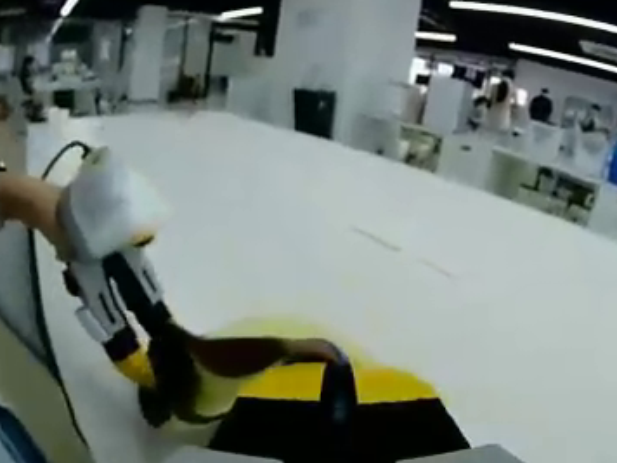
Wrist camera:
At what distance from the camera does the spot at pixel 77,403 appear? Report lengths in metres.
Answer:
The camera is 0.278 metres from the spot at pixel 77,403.
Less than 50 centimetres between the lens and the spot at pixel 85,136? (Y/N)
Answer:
N.
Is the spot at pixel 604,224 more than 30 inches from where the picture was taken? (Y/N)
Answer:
Y.
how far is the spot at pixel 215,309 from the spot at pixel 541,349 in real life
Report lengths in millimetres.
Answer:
Roughly 439 millimetres in a straight line.
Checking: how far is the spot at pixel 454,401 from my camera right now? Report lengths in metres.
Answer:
Maybe 0.338 metres.
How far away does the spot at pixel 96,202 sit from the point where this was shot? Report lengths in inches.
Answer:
It's about 9.2 inches away.
